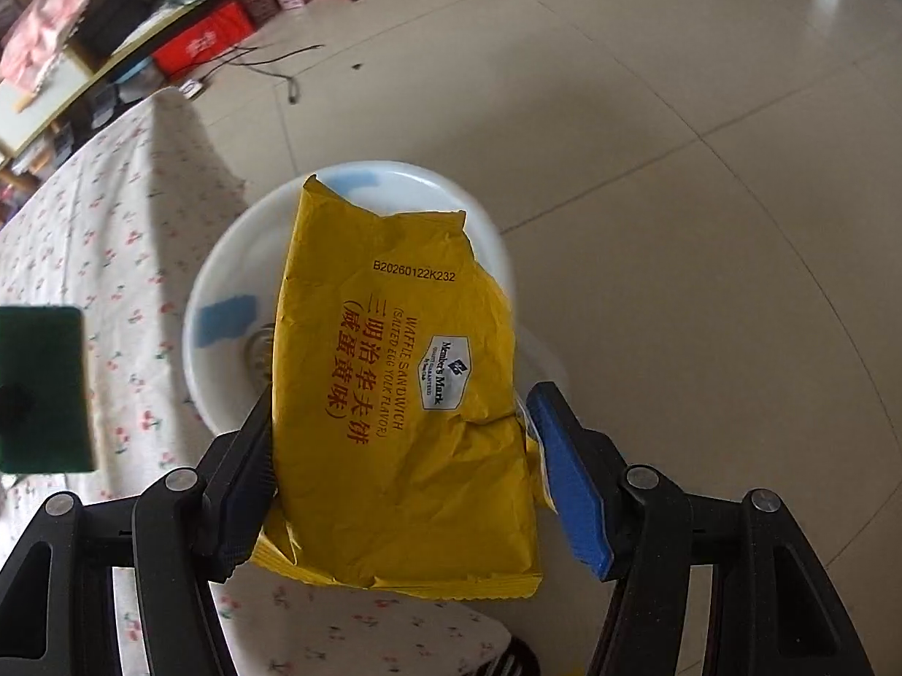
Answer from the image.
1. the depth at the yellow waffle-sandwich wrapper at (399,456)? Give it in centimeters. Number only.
10.0
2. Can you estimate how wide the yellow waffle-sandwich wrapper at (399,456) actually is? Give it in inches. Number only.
2.4
